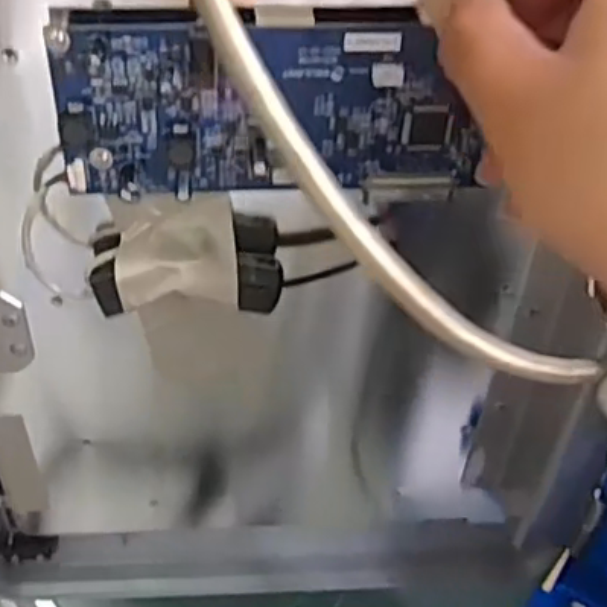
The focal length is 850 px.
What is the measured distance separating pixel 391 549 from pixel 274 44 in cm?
34.7

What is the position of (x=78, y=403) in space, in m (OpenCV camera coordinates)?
(-0.205, 0.091, 0.762)

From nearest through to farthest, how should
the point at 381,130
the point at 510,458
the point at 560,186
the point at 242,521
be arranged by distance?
the point at 560,186, the point at 381,130, the point at 510,458, the point at 242,521

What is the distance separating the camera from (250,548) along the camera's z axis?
0.546 metres

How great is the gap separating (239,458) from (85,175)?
0.522 m

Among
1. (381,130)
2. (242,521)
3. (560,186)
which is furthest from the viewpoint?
(242,521)

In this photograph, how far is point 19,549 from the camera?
51.4 cm

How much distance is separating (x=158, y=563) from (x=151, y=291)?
25.6 cm

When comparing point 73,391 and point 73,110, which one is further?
point 73,391

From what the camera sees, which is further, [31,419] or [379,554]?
[31,419]

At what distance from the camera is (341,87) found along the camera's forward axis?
1.030 ft

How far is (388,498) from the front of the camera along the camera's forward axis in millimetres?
1015

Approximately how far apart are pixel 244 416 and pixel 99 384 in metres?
0.134

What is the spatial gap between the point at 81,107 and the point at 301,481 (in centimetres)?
70.6

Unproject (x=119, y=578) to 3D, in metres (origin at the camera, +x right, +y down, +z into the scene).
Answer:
(-0.117, 0.175, 0.531)

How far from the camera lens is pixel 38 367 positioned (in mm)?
745

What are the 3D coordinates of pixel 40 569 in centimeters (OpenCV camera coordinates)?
(-16.5, 16.7, 51.9)

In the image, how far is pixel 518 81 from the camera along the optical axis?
9.79 inches

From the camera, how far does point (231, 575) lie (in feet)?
1.751

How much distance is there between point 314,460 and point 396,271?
2.550ft

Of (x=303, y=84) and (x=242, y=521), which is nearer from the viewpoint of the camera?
(x=303, y=84)

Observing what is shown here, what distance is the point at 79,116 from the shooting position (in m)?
0.309

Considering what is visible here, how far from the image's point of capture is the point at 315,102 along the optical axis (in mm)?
316
